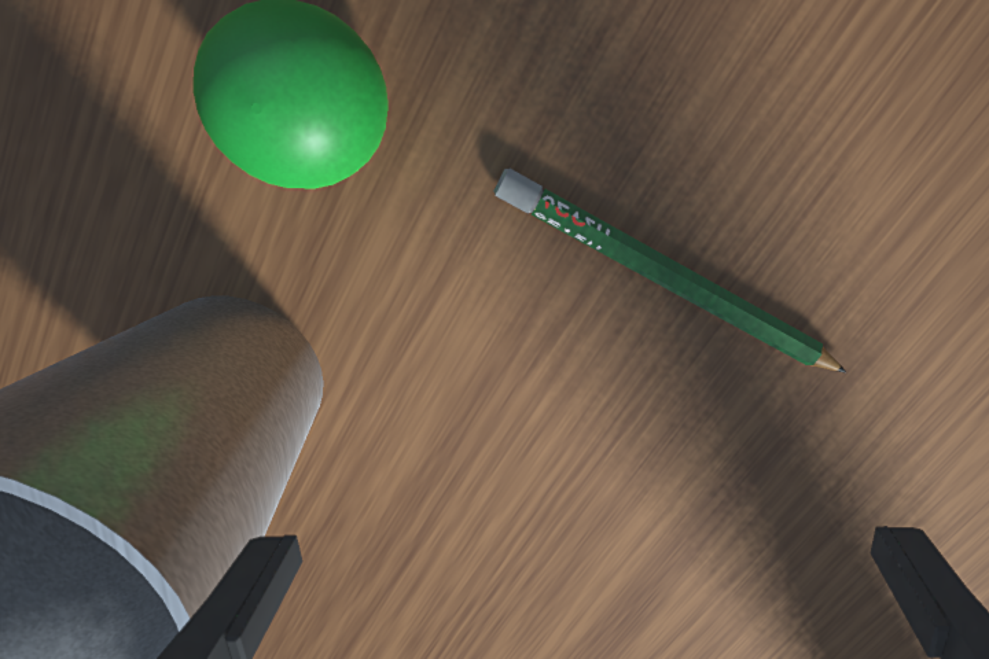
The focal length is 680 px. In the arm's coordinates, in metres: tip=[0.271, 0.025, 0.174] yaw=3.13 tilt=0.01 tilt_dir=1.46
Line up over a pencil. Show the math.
Pencil: pixel (661, 269)
Going straight down, the gripper lands at: (583, 321)
Offset right in the picture ≈ 0.023 m
Offset up in the picture ≈ 0.019 m
Picture right, in the arm's axes = (cos(yaw), sin(yaw)) = (cos(3.13), sin(3.13)) = (-1.000, 0.012)
Picture up, in the arm's axes = (-sin(yaw), cos(yaw)) = (-0.012, -1.000)
Move = offset right × picture right + offset up × picture up = 0.023 × (-1.000, 0.012) + 0.019 × (-0.012, -1.000) = (-0.023, -0.019) m
New position = tip + move = (0.271, 0.025) + (-0.023, -0.019) = (0.248, 0.006) m
Length of the move = √((-0.023)² + (-0.019)²) = 0.030 m
Lined up before moving (within 0.02 m)? 0.030 ≥ 0.02, so no
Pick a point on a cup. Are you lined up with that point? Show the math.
Cup: pixel (144, 475)
Going straight down, the gripper lands at: (583, 321)
Offset right in the picture ≈ -0.083 m
Offset up in the picture ≈ 0.008 m, ignoring height (the point only appears below the landing spot because of the viewpoint)
Picture right, in the arm's axes = (cos(yaw), sin(yaw)) = (cos(3.13), sin(3.13)) = (-1.000, 0.012)
Picture up, in the arm's axes = (-sin(yaw), cos(yaw)) = (-0.012, -1.000)
Move = offset right × picture right + offset up × picture up = -0.083 × (-1.000, 0.012) + 0.008 × (-0.012, -1.000) = (0.083, -0.009) m
New position = tip + move = (0.271, 0.025) + (0.083, -0.009) = (0.354, 0.016) m
Length of the move = √(0.083² + (-0.009)²) = 0.083 m
Lined up (within 0.02 m)? 0.083 ≥ 0.02, so no
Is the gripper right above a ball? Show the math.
Ball: pixel (290, 94)
Going straight down, the gripper lands at: (583, 321)
Offset right in the picture ≈ -0.061 m
Offset up in the picture ≈ 0.072 m
Picture right, in the arm's axes = (cos(yaw), sin(yaw)) = (cos(3.13), sin(3.13)) = (-1.000, 0.012)
Picture up, in the arm's axes = (-sin(yaw), cos(yaw)) = (-0.012, -1.000)
Move = offset right × picture right + offset up × picture up = -0.061 × (-1.000, 0.012) + 0.072 × (-0.012, -1.000) = (0.060, -0.073) m
New position = tip + move = (0.271, 0.025) + (0.060, -0.073) = (0.331, -0.048) m
Length of the move = √(0.060² + (-0.073)²) = 0.094 m
Lined up (within 0.02 m)? 0.094 ≥ 0.02, so no
